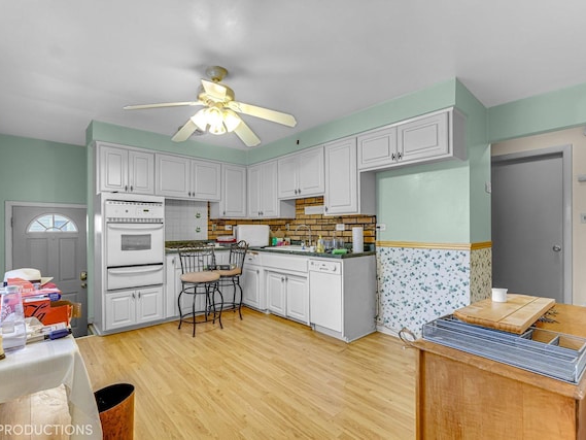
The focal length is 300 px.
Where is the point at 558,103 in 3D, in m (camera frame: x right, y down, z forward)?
(2.39, -1.05, 2.77)

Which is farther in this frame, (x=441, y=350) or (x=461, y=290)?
(x=461, y=290)

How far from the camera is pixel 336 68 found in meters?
2.44

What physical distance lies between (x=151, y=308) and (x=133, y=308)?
215 mm

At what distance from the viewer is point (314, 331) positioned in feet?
11.6

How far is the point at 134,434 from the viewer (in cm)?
179

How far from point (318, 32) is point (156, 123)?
2460 millimetres

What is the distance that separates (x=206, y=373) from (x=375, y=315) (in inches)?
78.8

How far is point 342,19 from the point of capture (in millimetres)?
1856

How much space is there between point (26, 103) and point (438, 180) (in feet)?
13.9

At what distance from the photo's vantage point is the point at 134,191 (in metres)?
3.75

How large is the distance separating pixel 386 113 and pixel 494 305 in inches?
93.4

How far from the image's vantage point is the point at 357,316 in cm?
336

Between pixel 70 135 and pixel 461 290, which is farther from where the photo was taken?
pixel 70 135

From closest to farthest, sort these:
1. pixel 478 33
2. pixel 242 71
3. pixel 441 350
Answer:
pixel 441 350 → pixel 478 33 → pixel 242 71

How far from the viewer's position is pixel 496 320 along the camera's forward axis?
1035mm

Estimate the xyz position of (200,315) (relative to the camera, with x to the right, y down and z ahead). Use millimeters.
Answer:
(-1295, 1335, 4145)

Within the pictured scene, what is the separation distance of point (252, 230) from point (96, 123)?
8.00ft

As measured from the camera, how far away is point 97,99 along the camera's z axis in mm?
2916

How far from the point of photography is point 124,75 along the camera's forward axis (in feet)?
8.08

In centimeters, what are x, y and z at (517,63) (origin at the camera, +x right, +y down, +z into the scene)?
(174, -122, 239)

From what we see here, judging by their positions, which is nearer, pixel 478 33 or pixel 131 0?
pixel 131 0

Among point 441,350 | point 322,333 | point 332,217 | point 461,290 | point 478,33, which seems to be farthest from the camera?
point 332,217
